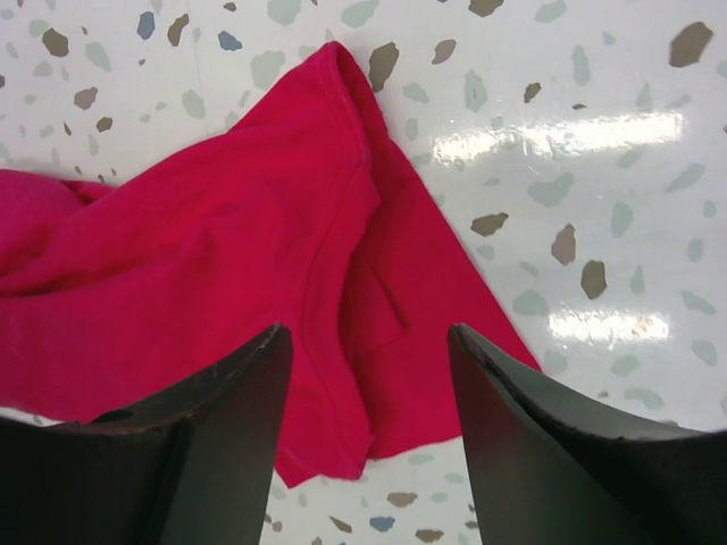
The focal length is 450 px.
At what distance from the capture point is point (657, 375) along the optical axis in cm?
23.2

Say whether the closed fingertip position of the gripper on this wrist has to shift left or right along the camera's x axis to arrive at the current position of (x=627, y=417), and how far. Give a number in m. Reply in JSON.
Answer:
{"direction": "right", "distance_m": 0.044}

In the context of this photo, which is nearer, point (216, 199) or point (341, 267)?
point (341, 267)

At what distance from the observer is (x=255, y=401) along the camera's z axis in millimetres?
104

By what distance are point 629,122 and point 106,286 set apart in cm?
29.3

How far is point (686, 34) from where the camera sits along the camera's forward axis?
0.195 m

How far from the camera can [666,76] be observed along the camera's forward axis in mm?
201

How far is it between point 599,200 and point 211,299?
22.1cm

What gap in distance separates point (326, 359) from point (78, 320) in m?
0.153

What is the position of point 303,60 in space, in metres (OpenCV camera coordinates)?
(-0.038, -0.120, 0.244)

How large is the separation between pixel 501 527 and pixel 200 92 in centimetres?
27.1

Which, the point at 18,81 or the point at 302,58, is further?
the point at 18,81

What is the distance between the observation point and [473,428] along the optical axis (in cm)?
11.6

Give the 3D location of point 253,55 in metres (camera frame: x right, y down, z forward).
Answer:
(-0.067, -0.127, 0.250)

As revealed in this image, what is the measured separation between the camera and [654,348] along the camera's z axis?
22.9cm

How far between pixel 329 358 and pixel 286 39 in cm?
17.9

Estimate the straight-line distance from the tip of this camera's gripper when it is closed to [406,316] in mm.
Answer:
113

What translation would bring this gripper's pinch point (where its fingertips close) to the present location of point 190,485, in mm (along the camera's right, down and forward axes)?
(-27, 14, -81)

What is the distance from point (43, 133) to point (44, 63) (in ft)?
0.148

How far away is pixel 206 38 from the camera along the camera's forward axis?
255mm

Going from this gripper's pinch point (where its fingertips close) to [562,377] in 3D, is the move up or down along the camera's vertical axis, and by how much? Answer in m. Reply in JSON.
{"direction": "down", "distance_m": 0.036}

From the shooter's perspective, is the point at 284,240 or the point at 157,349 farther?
the point at 157,349

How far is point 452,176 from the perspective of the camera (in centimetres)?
23.7

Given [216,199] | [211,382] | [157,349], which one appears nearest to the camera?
[211,382]

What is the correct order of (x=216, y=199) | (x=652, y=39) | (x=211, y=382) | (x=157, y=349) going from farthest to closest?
1. (x=157, y=349)
2. (x=216, y=199)
3. (x=652, y=39)
4. (x=211, y=382)

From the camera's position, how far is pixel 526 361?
24.6cm

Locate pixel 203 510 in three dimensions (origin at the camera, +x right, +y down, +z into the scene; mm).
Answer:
(-28, 39, 74)
